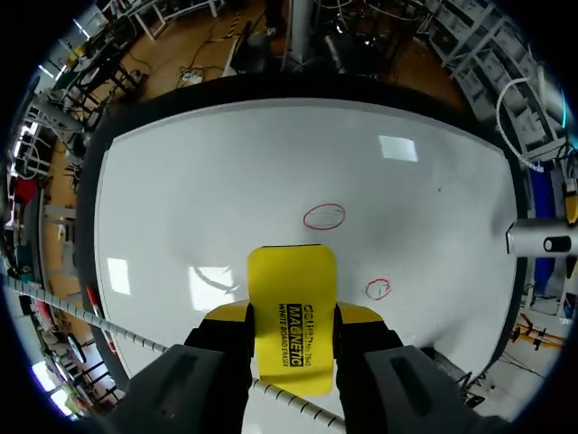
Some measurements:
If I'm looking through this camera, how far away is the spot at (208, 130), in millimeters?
207
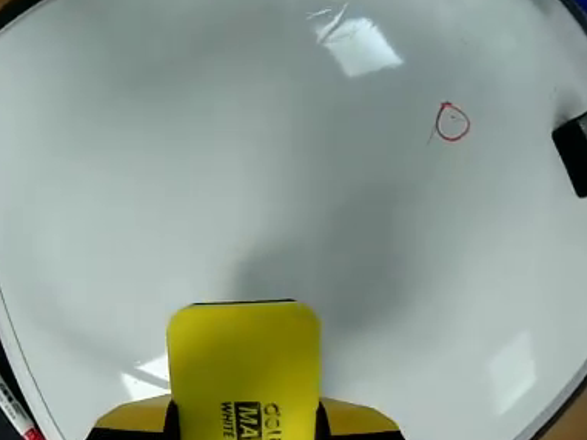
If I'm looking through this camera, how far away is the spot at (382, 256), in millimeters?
191
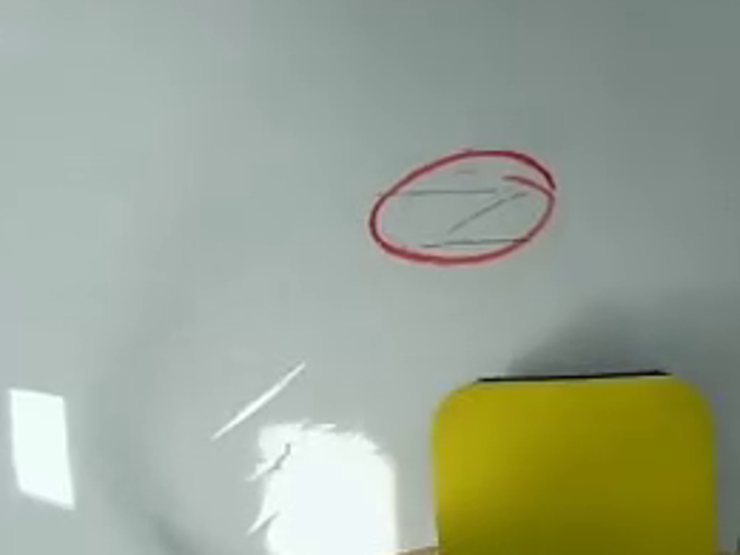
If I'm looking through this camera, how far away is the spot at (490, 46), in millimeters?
143
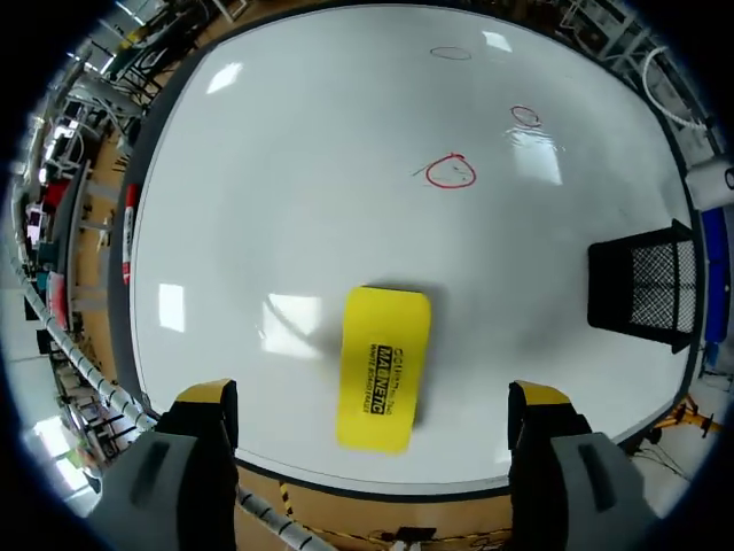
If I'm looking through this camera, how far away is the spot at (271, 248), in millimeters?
169
